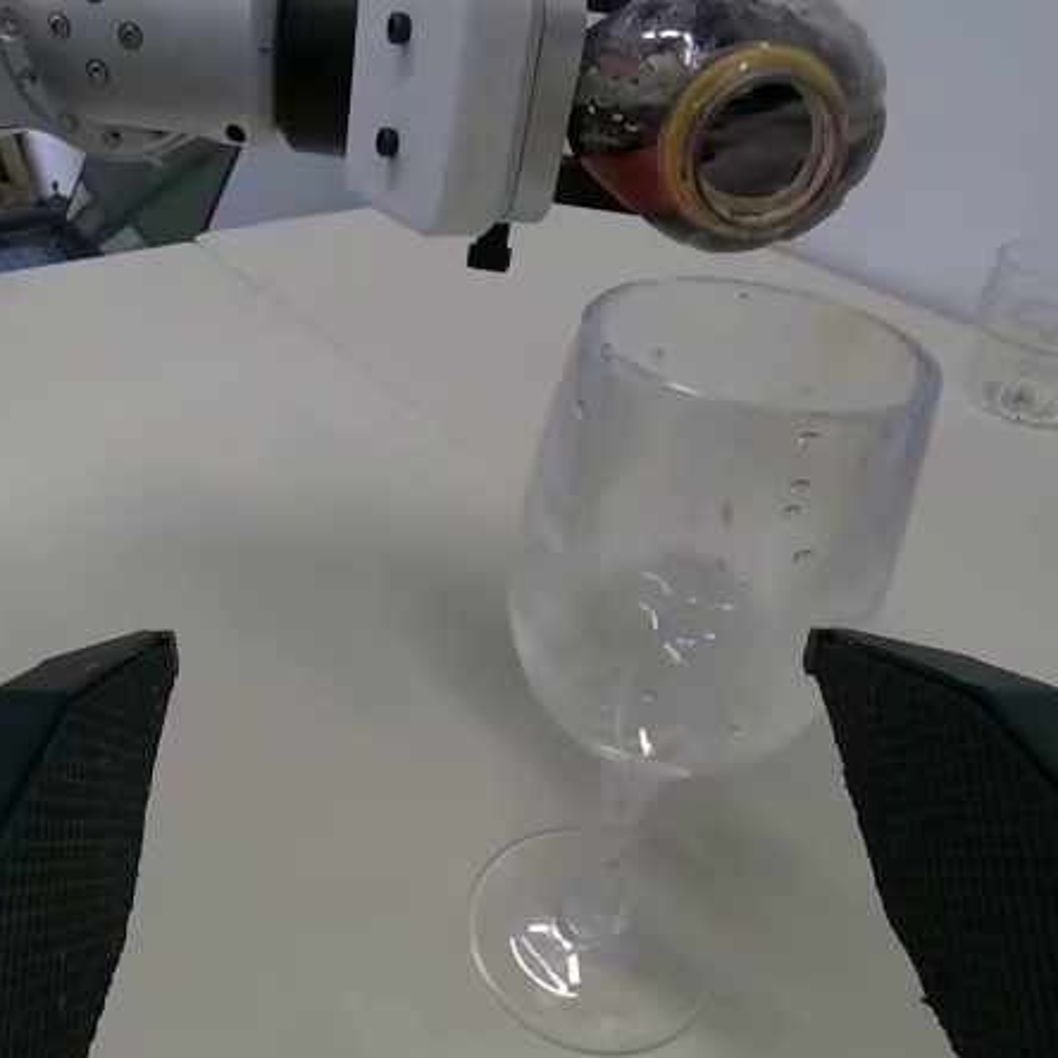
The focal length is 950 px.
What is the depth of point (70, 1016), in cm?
7.2
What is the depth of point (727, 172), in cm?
16.5
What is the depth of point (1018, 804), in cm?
7.1
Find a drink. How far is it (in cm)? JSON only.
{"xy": [770, 70], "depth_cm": 15.3}
